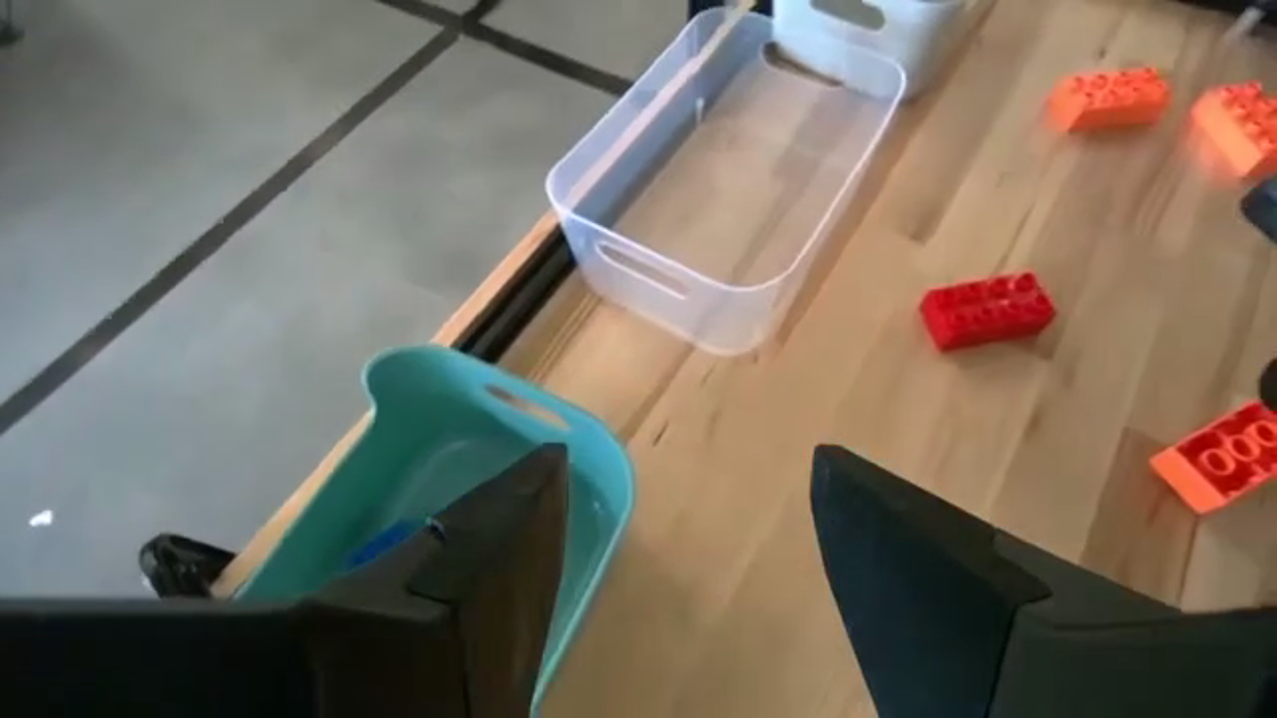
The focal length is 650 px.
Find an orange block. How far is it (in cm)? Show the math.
Location: (1110, 98)
Endpoints: (1105, 70), (1111, 126)
Span in the image = √((1111 - 1105)² + (126 - 70)²) = 56 px
Real span ≈ 3.8 cm
Depth = focal length × real span / span in the image = 650 × 3.8 / 56 = 44.1 cm
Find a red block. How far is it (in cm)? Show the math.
Location: (990, 310)
Endpoints: (927, 323), (1048, 299)
Span in the image = √((1048 - 927)² + (323 - 299)²) = 123 px
Real span ≈ 6.8 cm
Depth = focal length × real span / span in the image = 650 × 6.8 / 123 = 35.9 cm
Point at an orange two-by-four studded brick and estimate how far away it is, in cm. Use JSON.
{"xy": [1234, 112], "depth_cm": 42.3}
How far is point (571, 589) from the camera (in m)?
0.320
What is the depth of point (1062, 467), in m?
0.337
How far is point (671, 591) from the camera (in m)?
0.320
